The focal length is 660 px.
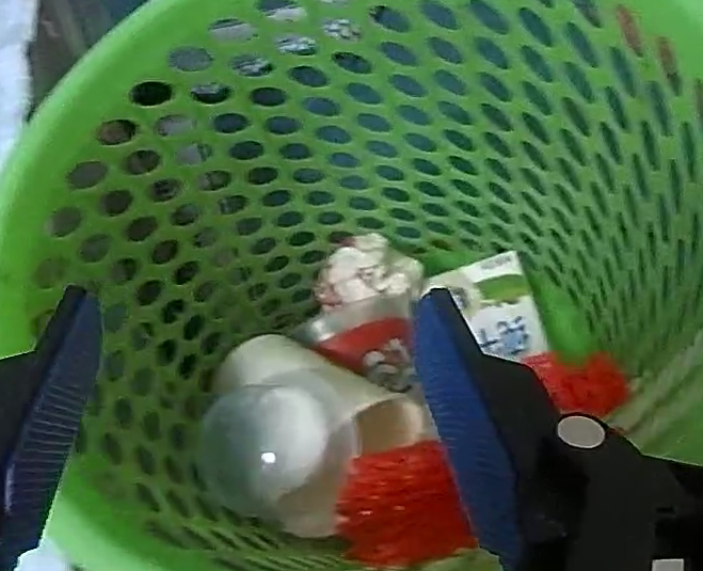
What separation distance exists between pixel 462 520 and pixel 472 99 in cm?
19.3

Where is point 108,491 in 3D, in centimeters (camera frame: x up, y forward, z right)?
(-6.2, 17.3, -6.6)

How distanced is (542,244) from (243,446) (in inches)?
8.19

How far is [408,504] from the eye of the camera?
0.224 metres

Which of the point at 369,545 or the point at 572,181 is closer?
the point at 369,545

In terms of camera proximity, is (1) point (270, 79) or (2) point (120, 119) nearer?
(2) point (120, 119)

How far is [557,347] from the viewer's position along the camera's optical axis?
1.209 ft

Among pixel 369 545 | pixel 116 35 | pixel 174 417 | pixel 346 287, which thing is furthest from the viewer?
pixel 346 287

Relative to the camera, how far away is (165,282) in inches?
11.62

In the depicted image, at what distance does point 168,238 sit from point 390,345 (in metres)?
0.128

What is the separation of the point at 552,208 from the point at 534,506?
281 millimetres

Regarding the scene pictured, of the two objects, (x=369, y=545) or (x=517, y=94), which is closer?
(x=369, y=545)

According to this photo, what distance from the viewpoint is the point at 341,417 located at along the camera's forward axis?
254 millimetres

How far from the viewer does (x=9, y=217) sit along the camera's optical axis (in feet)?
0.689

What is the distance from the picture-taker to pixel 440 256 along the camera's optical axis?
0.405m

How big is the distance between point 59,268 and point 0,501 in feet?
0.566

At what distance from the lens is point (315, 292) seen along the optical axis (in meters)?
0.380

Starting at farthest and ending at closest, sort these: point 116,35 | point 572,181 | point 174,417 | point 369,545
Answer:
point 572,181 → point 174,417 → point 116,35 → point 369,545

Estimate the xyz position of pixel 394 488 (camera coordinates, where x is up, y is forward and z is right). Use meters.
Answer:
(-0.072, 0.224, 0.016)

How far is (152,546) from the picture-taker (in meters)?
0.149

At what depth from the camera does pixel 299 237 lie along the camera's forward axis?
14.64 inches

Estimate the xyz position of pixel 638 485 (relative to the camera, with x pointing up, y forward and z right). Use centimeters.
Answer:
(-2.6, 7.5, 3.6)

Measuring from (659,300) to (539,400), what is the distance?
0.192 m
